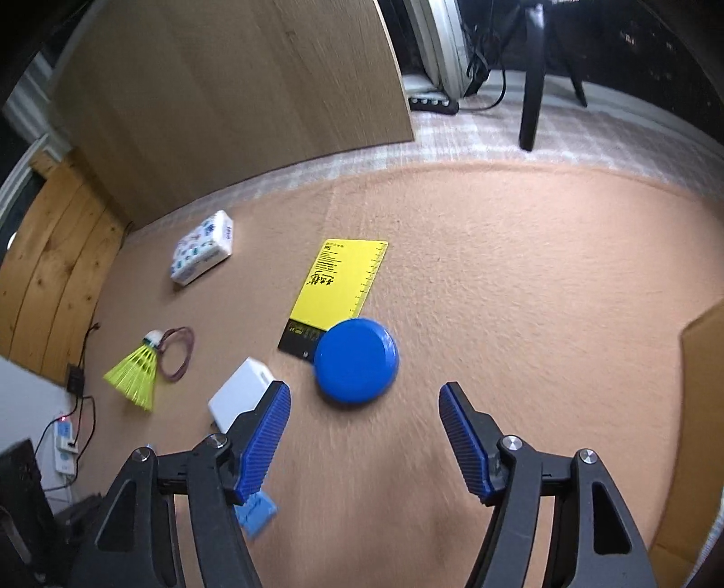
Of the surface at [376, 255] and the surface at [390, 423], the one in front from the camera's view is the surface at [390, 423].
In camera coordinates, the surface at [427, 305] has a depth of 17 cm.
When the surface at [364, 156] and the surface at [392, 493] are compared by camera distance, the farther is the surface at [364, 156].
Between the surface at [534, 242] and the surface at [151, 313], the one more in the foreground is the surface at [534, 242].
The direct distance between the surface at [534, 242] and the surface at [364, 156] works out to 19 cm.
